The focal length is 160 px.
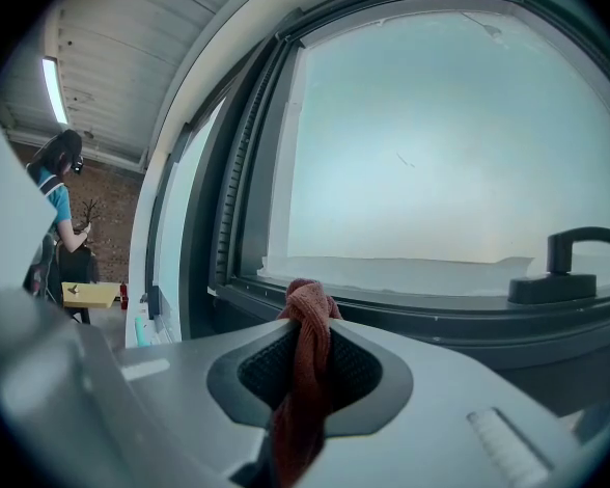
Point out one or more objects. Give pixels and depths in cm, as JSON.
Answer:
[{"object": "cloth", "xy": [306, 343], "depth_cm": 8.5}]

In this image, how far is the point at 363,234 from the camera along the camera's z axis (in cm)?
18.3

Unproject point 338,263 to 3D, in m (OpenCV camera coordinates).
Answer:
(0.043, 0.025, 0.198)

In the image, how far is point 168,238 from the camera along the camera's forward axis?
3.175 feet

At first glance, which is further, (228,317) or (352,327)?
(228,317)

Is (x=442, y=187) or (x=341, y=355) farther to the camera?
(x=442, y=187)

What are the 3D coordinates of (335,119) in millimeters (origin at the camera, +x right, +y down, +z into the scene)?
(50, -214, 226)

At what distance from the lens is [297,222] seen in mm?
247

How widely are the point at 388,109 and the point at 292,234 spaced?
0.247 m

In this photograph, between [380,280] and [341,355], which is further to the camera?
[380,280]

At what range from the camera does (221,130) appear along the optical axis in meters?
0.238

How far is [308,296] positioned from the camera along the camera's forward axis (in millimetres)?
96

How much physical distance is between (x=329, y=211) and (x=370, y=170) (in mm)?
78

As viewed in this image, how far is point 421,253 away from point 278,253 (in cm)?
20.7

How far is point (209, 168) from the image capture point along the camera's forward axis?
0.231 metres

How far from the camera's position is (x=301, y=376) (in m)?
0.082

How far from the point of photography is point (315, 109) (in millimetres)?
256

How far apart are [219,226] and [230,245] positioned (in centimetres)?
3.3
